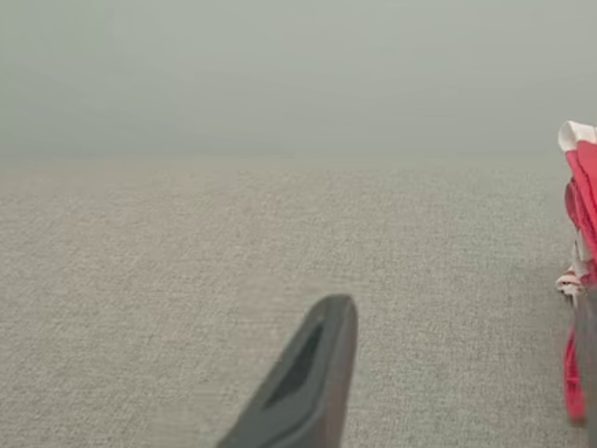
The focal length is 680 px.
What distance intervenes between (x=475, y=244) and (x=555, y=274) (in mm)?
53

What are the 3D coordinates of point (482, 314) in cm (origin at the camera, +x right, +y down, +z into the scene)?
(8.6, 4.3, 30.9)

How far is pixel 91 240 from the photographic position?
17.66 inches

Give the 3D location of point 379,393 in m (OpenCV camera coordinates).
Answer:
(0.033, 0.071, 0.279)

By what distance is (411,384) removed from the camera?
11.00 inches

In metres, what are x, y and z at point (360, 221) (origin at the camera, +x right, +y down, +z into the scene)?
(0.038, -0.001, 0.415)

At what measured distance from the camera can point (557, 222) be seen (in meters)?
0.376

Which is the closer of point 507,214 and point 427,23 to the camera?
point 507,214

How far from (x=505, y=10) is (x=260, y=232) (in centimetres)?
46.0

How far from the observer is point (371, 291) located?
0.340 meters

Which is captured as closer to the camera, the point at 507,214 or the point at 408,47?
the point at 507,214

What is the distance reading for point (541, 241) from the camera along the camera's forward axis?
0.360 metres

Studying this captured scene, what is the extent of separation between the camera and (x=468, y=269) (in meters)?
0.344

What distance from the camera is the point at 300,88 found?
2.729 ft

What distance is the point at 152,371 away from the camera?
31.9 centimetres

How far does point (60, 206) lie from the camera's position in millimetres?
508

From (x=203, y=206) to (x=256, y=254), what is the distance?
8.8 cm

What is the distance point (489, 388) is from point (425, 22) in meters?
0.571

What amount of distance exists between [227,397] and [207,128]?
0.632 metres

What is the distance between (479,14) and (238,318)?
531 millimetres
